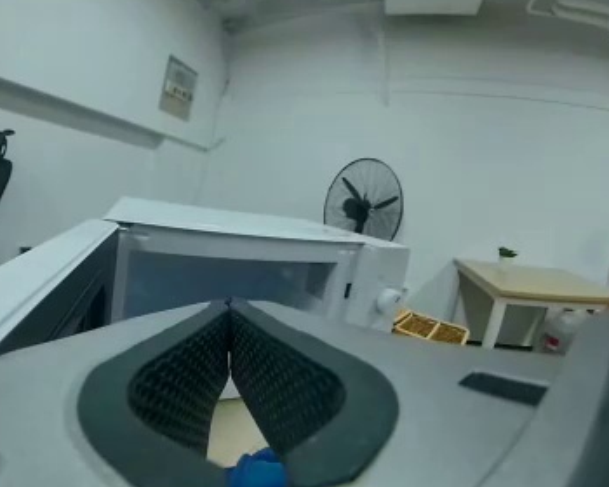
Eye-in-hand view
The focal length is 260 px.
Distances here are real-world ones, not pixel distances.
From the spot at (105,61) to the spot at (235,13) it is 1.77 m.
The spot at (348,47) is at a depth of 2.16 m.
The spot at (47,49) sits 0.77 m from the camera.
